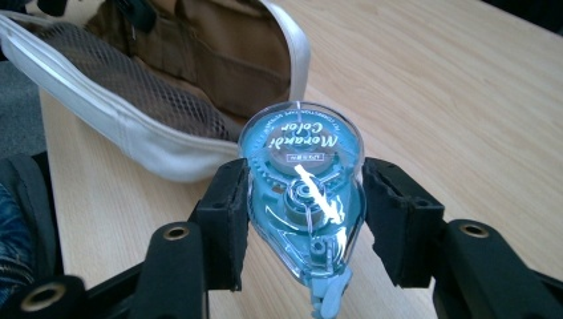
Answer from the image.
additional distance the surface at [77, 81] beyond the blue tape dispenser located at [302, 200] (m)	0.06
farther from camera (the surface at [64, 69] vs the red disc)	Not in frame.
